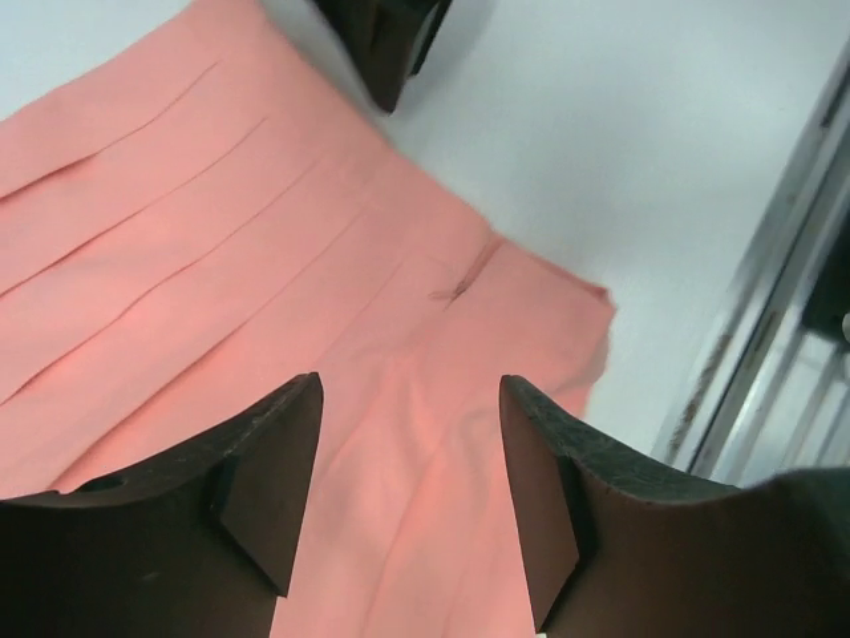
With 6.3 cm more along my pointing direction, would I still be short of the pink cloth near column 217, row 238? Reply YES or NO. YES
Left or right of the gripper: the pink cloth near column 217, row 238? left
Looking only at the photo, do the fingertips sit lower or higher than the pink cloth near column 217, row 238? lower
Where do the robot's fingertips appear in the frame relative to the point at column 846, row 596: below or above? above
